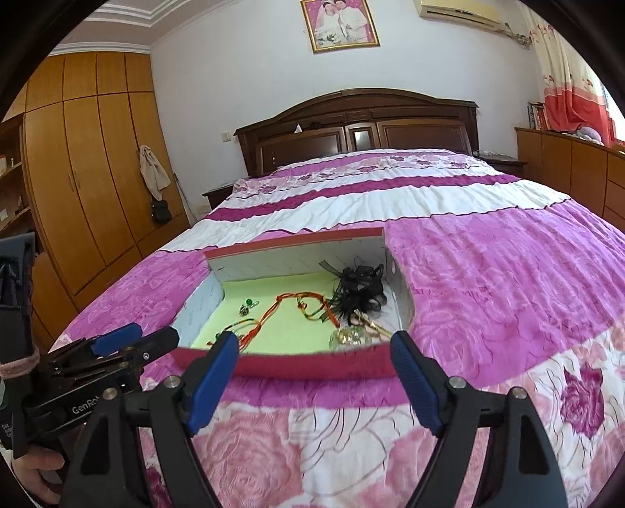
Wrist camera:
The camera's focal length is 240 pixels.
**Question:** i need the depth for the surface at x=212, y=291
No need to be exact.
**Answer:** The depth of the surface at x=212, y=291 is 36 cm.

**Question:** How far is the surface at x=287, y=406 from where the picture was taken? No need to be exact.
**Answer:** The surface at x=287, y=406 is at a depth of 20 cm.

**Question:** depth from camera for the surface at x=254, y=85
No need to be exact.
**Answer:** The z-distance from the camera to the surface at x=254, y=85 is 154 cm.

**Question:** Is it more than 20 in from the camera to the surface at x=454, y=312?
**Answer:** no

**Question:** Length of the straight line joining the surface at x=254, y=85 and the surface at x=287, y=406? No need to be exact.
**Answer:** The surface at x=254, y=85 and the surface at x=287, y=406 are 223 cm apart.

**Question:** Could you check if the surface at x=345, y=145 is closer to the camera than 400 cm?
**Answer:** yes

